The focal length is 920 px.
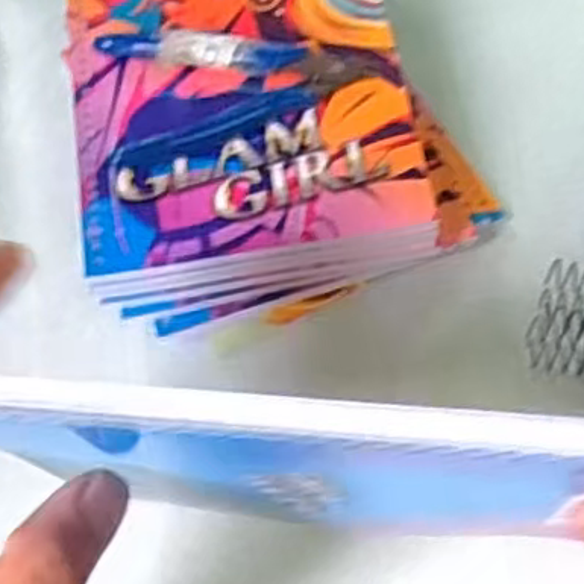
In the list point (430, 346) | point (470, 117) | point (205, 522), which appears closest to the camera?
point (205, 522)

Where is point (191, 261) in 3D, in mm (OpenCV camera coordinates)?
(-41, -12, 378)

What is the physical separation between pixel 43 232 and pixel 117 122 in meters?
0.066

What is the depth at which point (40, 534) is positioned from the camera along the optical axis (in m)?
0.210

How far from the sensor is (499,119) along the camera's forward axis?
1.486ft

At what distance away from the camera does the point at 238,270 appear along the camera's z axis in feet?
1.251

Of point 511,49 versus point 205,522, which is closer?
point 205,522

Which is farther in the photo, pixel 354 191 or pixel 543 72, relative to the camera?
pixel 543 72

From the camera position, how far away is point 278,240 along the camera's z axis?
0.377 metres

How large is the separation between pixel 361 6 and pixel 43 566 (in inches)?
12.04

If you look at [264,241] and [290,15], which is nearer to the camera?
[264,241]

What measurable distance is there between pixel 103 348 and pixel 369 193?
0.447 ft

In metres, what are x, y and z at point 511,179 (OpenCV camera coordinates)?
(0.104, -0.053, 0.436)

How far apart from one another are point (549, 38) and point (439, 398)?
0.204 m

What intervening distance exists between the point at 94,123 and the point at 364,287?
0.140 m

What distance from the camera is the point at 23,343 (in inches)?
15.90

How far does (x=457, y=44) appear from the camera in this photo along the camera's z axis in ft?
1.554

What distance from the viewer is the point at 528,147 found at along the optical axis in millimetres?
443

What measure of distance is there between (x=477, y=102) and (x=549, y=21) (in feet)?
0.211

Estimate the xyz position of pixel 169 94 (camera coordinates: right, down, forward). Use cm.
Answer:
(-5.5, -8.9, 41.5)

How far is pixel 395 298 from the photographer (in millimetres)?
407

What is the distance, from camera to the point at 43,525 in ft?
0.692

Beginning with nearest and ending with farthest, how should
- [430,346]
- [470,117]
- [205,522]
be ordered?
[205,522], [430,346], [470,117]
